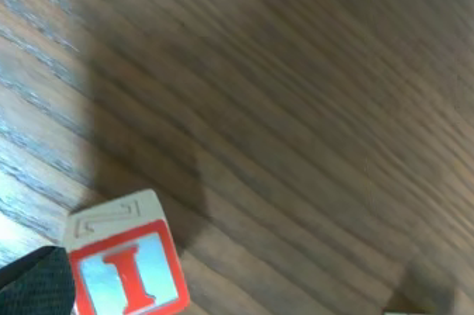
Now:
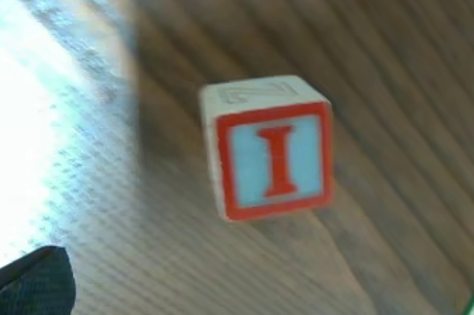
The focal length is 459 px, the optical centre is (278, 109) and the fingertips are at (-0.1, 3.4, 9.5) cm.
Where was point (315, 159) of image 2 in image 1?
[166, 270]
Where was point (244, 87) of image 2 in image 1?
[97, 214]
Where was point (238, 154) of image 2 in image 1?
[91, 283]
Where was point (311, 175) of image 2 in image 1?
[164, 285]
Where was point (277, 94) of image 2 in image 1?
[121, 219]
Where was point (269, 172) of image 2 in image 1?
[123, 292]
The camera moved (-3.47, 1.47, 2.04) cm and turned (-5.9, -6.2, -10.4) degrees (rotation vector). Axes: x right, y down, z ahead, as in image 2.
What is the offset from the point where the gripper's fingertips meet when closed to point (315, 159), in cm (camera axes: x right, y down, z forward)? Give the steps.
In image 1: (166, 270)
Lens distortion: small
Without the rotation = (166, 270) rotated by (5.9, 6.2, 10.4) degrees = (198, 199)
Shift in x = 198 - 315 = -117 px
Pixels from centre = 198 - 278 = -80 px
Depth = (focal length * move right - pixels from centre * move ahead) / shift = (459 * (-3.47) - (-80) * 2.04) / (-117) = (-1592.73 - (-163.2)) / (-117) = -1429.53 / (-117) = 12.2 cm
Right of the camera = (x - centre x) * depth / focal length = (315 - 278) * 12.2 / 459 = 1.0 cm
Down from the camera = (y - centre y) * depth / focal length = (159 - 109) * 12.2 / 459 = 1.3 cm
From the fingertips = (right, down, depth) - fingertips = (1.0, 1.3, 12.2) - (-0.1, 3.4, 9.5) = (1.1, -2.1, 2.7) cm
Would the fingertips close on that exact spot? no
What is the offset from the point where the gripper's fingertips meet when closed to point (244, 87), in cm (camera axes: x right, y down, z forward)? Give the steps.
In image 1: (97, 214)
Lens distortion: small
Without the rotation = (97, 214) rotated by (5.9, 6.2, 10.4) degrees = (143, 134)
Shift in x = 143 - 244 = -101 px
Pixels from centre = 143 - 278 = -135 px
Depth = (focal length * move right - pixels from centre * move ahead) / shift = (459 * (-3.47) - (-135) * 2.04) / (-101) = (-1592.73 - (-275.4)) / (-101) = -1317.33 / (-101) = 13.0 cm
Right of the camera = (x - centre x) * depth / focal length = (244 - 278) * 13.0 / 459 = -1.0 cm
Down from the camera = (y - centre y) * depth / focal length = (87 - 109) * 13.0 / 459 = -0.6 cm
From the fingertips = (right, down, depth) - fingertips = (-1.0, -0.6, 13.0) - (-0.1, 3.4, 9.5) = (-0.9, -4.0, 3.5) cm
Would the fingertips close on that exact spot? no
